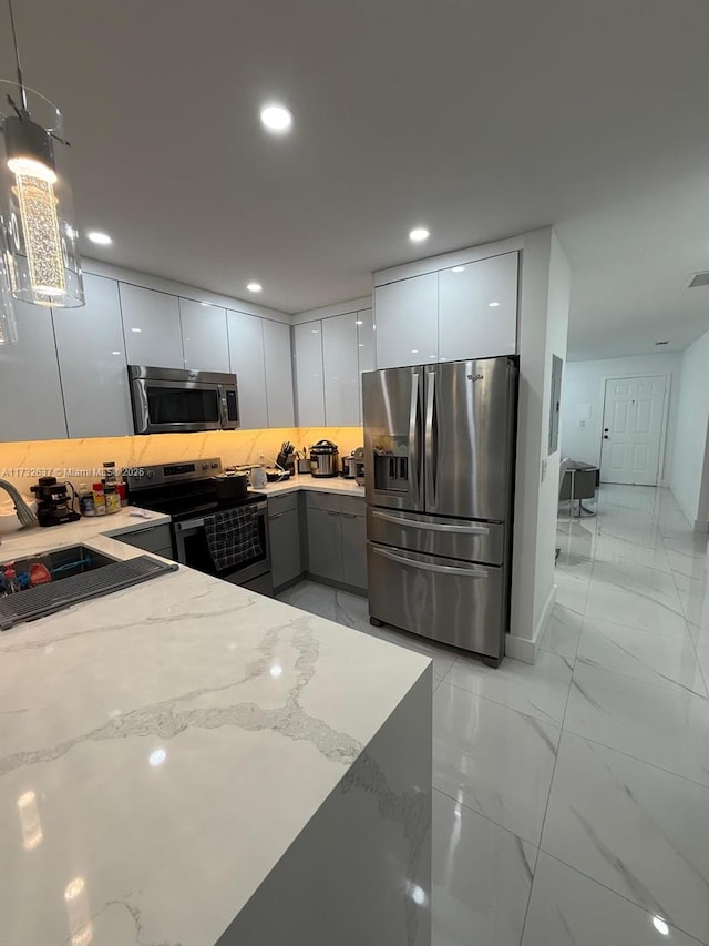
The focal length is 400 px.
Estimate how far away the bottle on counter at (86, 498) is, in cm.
244.7
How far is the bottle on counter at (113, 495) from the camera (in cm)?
251.6
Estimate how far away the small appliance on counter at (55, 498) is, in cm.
227.3
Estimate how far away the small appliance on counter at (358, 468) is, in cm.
352.7
